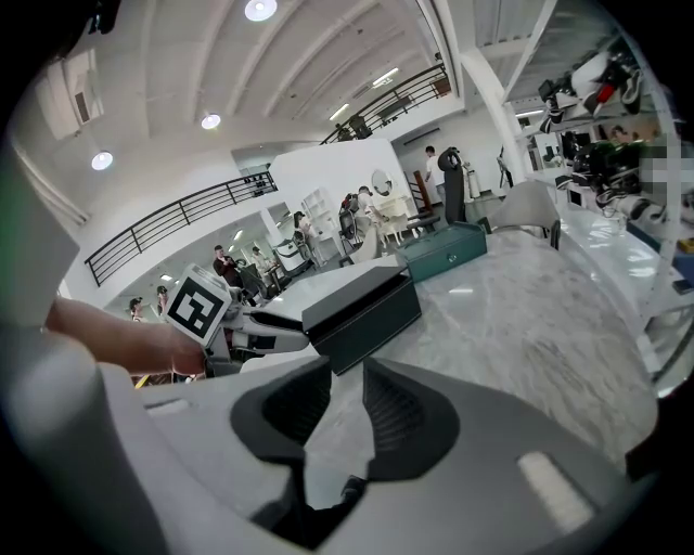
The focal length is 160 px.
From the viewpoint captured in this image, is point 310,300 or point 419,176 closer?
point 310,300

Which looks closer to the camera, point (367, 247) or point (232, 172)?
point (367, 247)

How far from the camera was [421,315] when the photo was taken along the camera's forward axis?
320mm

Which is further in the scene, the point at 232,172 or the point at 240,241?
the point at 240,241

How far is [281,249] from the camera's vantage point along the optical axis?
466.3cm

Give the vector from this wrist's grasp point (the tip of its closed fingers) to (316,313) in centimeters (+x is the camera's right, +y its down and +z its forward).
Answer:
(-5.1, 1.7, 18.8)

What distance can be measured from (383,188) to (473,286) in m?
3.56

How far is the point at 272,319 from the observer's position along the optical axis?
0.864ft

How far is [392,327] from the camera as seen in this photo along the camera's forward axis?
293mm

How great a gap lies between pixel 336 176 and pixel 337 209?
2.799 ft

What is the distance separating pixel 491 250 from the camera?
15.32 inches

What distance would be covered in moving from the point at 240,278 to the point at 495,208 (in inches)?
230.77

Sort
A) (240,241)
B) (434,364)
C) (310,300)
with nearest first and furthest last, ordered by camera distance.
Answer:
1. (434,364)
2. (310,300)
3. (240,241)

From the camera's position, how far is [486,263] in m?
0.36

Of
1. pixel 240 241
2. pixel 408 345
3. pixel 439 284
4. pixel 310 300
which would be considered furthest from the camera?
pixel 240 241

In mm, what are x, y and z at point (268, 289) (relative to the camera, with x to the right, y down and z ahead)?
(-1334, 240, 2590)

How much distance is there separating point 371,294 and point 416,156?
564.7 centimetres

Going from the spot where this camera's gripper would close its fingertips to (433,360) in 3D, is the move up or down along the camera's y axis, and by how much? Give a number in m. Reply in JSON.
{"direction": "down", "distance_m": 0.080}

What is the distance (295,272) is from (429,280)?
4.76 m

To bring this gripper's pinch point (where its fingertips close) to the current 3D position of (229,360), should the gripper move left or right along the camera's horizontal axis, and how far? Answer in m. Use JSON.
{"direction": "left", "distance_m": 0.145}

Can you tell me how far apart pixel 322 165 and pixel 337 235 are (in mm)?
1887

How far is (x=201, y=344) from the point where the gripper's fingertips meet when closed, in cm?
17.0

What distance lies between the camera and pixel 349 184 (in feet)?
11.88

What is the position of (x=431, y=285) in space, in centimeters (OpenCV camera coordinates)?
(21.3, 2.5, 39.2)

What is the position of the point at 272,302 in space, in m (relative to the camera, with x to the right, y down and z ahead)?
(-0.427, 0.156, 0.879)

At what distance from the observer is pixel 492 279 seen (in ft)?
0.99

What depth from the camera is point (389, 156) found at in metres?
2.86
